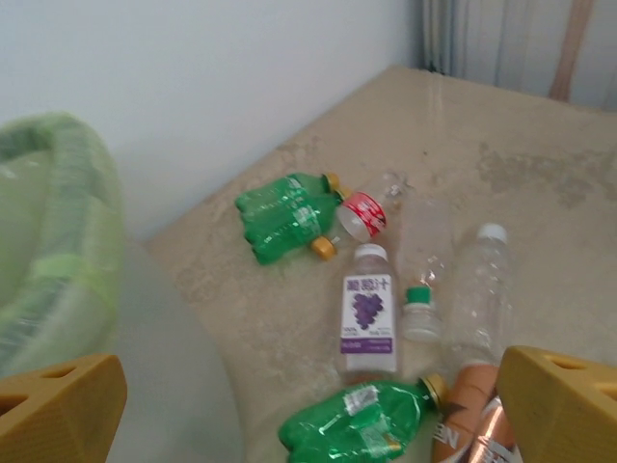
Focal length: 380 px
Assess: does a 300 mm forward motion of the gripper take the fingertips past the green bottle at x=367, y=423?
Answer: yes
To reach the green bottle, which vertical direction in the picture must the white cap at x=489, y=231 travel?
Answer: down
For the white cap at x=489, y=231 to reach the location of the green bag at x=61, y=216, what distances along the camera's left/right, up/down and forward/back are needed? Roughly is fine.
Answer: left 326 mm, then up 8 mm, then back 242 mm
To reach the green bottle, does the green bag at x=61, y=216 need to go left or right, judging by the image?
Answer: right
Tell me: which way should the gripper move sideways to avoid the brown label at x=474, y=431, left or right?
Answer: left
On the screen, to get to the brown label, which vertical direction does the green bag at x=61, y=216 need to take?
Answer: down
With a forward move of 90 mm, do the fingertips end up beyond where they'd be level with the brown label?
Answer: no
